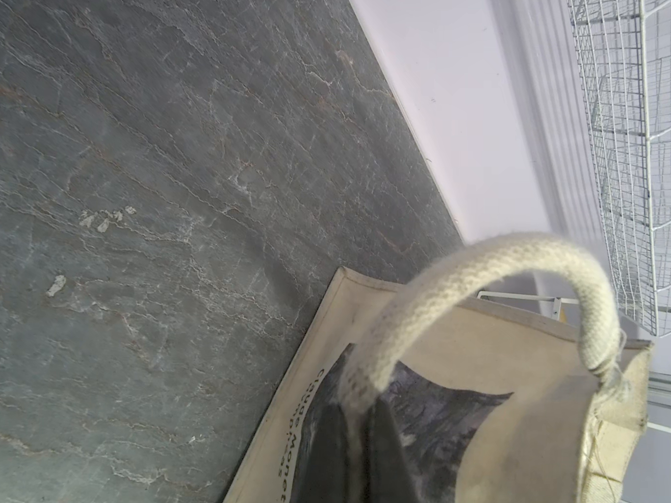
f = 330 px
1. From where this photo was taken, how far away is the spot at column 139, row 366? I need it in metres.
Maybe 0.27 metres.
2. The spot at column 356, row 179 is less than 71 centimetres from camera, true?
yes
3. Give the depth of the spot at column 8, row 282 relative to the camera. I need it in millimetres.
Close to 223 millimetres.
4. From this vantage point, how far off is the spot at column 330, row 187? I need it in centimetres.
The depth is 43 centimetres.
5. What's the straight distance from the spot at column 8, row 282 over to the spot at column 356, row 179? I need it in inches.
The distance is about 14 inches.
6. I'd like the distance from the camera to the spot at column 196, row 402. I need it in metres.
Looks like 0.31 metres.
